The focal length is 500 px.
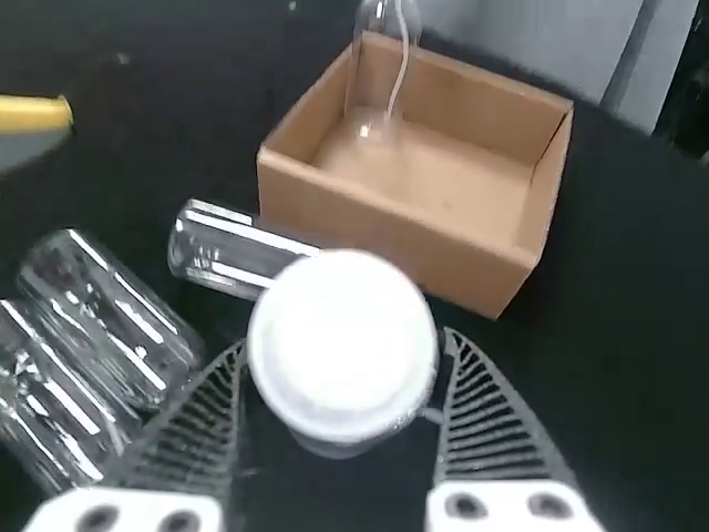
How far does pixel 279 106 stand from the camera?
36.3 centimetres

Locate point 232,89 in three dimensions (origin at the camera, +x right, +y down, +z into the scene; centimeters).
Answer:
(-8.5, -12.5, 36.8)

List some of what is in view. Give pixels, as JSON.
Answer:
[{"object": "topped bottle", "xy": [342, 334]}]

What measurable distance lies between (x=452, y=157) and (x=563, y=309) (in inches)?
5.20

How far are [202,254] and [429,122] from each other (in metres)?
0.202

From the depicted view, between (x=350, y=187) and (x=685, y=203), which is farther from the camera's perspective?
(x=685, y=203)

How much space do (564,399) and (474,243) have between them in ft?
0.306

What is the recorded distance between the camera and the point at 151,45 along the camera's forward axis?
386 millimetres

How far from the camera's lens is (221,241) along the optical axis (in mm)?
265

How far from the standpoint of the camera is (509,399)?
0.319 ft

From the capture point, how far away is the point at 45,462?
0.210 m

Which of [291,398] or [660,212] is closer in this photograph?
[291,398]

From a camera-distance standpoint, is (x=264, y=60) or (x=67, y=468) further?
(x=264, y=60)

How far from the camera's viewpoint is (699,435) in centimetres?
25.6

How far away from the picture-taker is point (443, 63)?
0.348 m

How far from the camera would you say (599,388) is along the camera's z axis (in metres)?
0.265

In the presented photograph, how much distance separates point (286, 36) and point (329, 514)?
35.6 cm

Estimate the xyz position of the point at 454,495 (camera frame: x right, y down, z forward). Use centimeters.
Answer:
(1.6, 3.6, 7.8)
